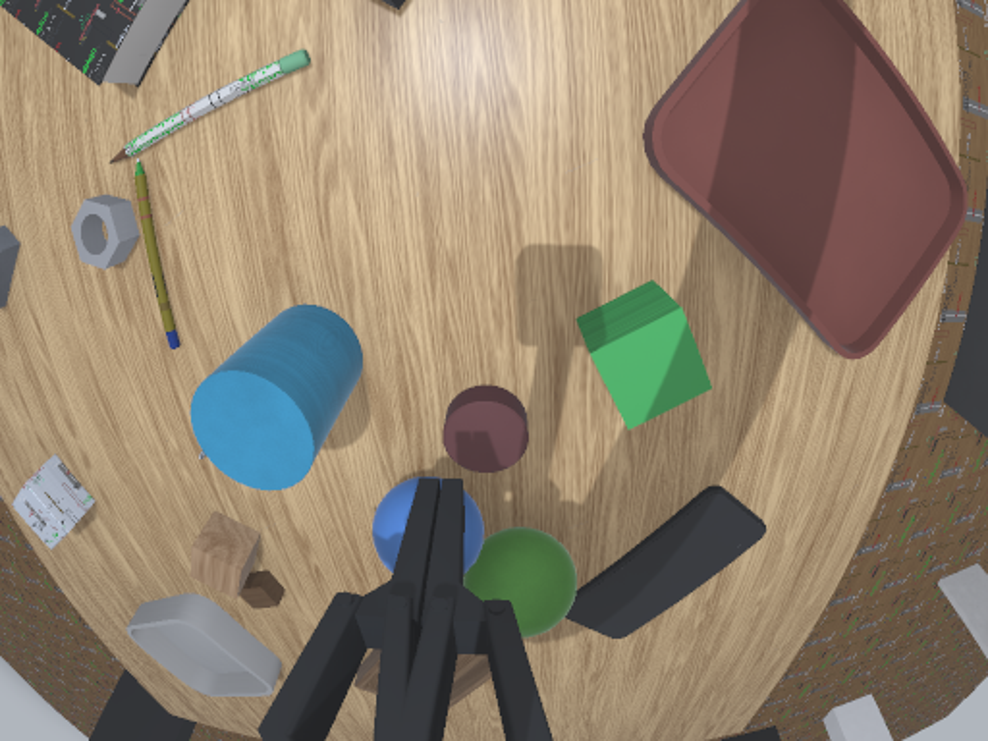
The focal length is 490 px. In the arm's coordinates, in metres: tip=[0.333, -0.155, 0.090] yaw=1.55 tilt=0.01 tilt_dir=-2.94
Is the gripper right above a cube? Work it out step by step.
Cube: pixel (645, 354)
Where the gripper would land: (462, 374)
Error right in the picture ~ 0.086 m
Error up in the picture ~ 0.033 m
Picture right, in the arm's axes = (cos(yaw), sin(yaw)) = (cos(1.55), sin(1.55)) = (0.021, 1.000)
Picture up, in the arm's axes = (-sin(yaw), cos(yaw)) = (-1.000, 0.021)
Move = error right * picture right + error up * picture up = 0.086 * (0.021, 1.000) + 0.033 * (-1.000, 0.021) = (-0.031, 0.087) m
Goal = tip + move = (0.333, -0.155) + (-0.031, 0.087) = (0.302, -0.068) m
Distance to move = sqrt((-0.031)**2 + 0.087**2) = 0.092 m
Lined up (within 0.02 m)? 0.092 >= 0.02, so no
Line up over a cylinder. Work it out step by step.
Cylinder: pixel (485, 429)
Where the gripper would land: (462, 374)
Error right in the picture ~ 0.012 m
Error up in the picture ~ -0.023 m
Picture right, in the arm's axes = (cos(yaw), sin(yaw)) = (cos(1.55), sin(1.55)) = (0.021, 1.000)
Picture up, in the arm's axes = (-sin(yaw), cos(yaw)) = (-1.000, 0.021)
Move = error right * picture right + error up * picture up = 0.012 * (0.021, 1.000) + (-0.023) * (-1.000, 0.021) = (0.023, 0.012) m
Goal = tip + move = (0.333, -0.155) + (0.023, 0.012) = (0.356, -0.143) m
Distance to move = sqrt(0.023**2 + 0.012**2) = 0.026 m
Lined up to begin with (within 0.02 m)? 0.026 >= 0.02, so no
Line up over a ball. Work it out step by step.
Ball: pixel (525, 577)
Where the gripper would land: (462, 374)
Error right in the picture ~ 0.035 m
Error up in the picture ~ -0.099 m
Picture right, in the arm's axes = (cos(yaw), sin(yaw)) = (cos(1.55), sin(1.55)) = (0.021, 1.000)
Picture up, in the arm's axes = (-sin(yaw), cos(yaw)) = (-1.000, 0.021)
Move = error right * picture right + error up * picture up = 0.035 * (0.021, 1.000) + (-0.099) * (-1.000, 0.021) = (0.100, 0.033) m
Goal = tip + move = (0.333, -0.155) + (0.100, 0.033) = (0.433, -0.122) m
Distance to move = sqrt(0.100**2 + 0.033**2) = 0.105 m
Lined up to begin with (within 0.02 m)? 0.105 >= 0.02, so no
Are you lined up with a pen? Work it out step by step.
Pen: pixel (155, 257)
Where the gripper would land: (462, 374)
Error right in the picture ~ -0.178 m
Error up in the picture ~ 0.078 m
Picture right, in the arm's axes = (cos(yaw), sin(yaw)) = (cos(1.55), sin(1.55)) = (0.021, 1.000)
Picture up, in the arm's axes = (-sin(yaw), cos(yaw)) = (-1.000, 0.021)
Move = error right * picture right + error up * picture up = -0.178 * (0.021, 1.000) + 0.078 * (-1.000, 0.021) = (-0.082, -0.176) m
Goal = tip + move = (0.333, -0.155) + (-0.082, -0.176) = (0.251, -0.331) m
Distance to move = sqrt((-0.082)**2 + (-0.176)**2) = 0.194 m
Lined up (within 0.02 m)? 0.194 >= 0.02, so no
